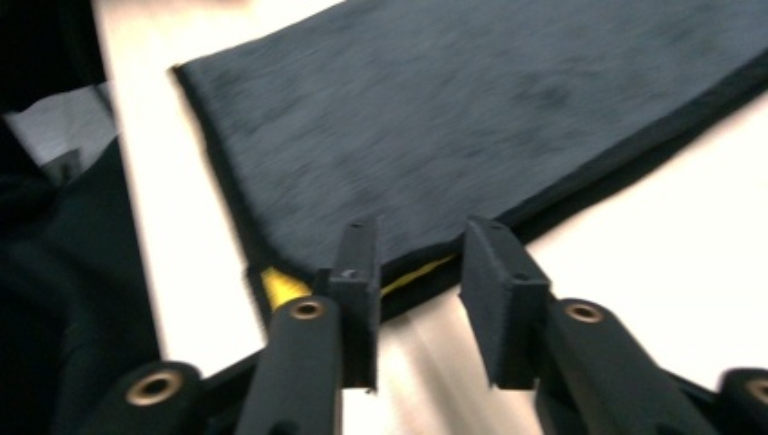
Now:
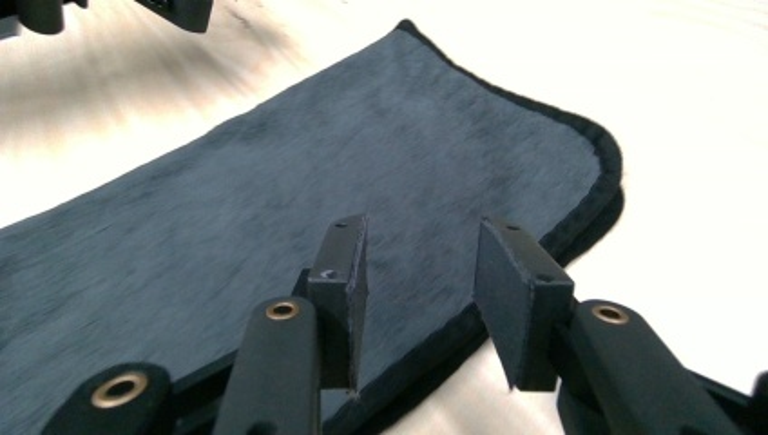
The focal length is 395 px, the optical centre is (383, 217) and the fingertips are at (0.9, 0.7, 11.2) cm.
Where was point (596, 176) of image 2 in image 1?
out of view
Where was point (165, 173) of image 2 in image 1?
[358, 11]
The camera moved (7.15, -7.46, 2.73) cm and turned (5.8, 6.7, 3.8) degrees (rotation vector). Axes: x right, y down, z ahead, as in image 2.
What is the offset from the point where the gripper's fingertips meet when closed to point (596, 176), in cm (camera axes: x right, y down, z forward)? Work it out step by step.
Same point in image 1: out of view, so can't triangulate
Depth ≈ 18.3 cm
Right of the camera = (x − centre x) × depth / focal length = (596 − 383) × 18.3 / 395 = 9.9 cm
Down from the camera = (y − centre y) × depth / focal length = (176 − 217) × 18.3 / 395 = -1.9 cm
From the fingertips = (right, down, depth) − fingertips = (9.9, -1.9, 18.3) − (0.9, 0.7, 11.2) = (9.0, -2.6, 7.1) cm
Between the fingers? no
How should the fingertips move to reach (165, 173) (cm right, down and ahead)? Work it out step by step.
Same point in image 1: (358, 11)
Lens distortion: small
Corrected for the turn = (358, 11) rotated by (-5.8, -6.7, -3.8) degrees = (301, 60)
Parallax in x = 301 − 165 = 136 px
Pixels from centre = 301 − 383 = -82 px
Depth = (focal length × move right − pixels from centre × move ahead) / parallax = (395 × 7.15 − (-82) × 2.73) / 136 = (2824.25 − (-223.86)) / 136 = 3048.11 / 136 = 22.4 cm
Right of the camera = (x − centre x) × depth / focal length = (165 − 383) × 22.4 / 395 = -12.4 cm
Down from the camera = (y − centre y) × depth / focal length = (173 − 217) × 22.4 / 395 = -2.5 cm
From the fingertips = (right, down, depth) − fingertips = (-12.4, -2.5, 22.4) − (0.9, 0.7, 11.2) = (-13.3, -3.2, 11.2) cm
Between the fingers? no
